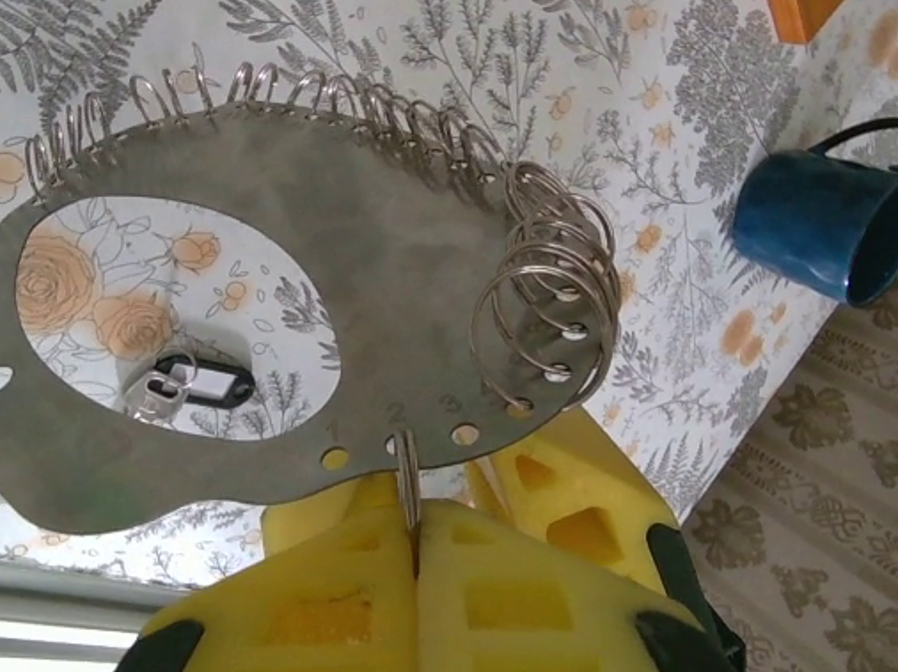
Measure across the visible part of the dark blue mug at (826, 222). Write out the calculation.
Physical span ≈ 11.7 cm
Opposite edges: (802, 284), (867, 122)
Span in pixels = √((867 − 802)² + (284 − 122)²) = 175 px
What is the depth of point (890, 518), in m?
0.589
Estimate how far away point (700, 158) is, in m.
0.432
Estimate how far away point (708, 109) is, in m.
0.418
